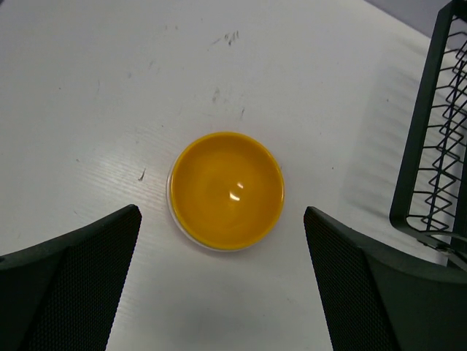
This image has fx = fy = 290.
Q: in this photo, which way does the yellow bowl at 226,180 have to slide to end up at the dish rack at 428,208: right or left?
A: right
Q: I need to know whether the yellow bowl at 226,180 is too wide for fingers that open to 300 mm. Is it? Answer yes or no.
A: No.
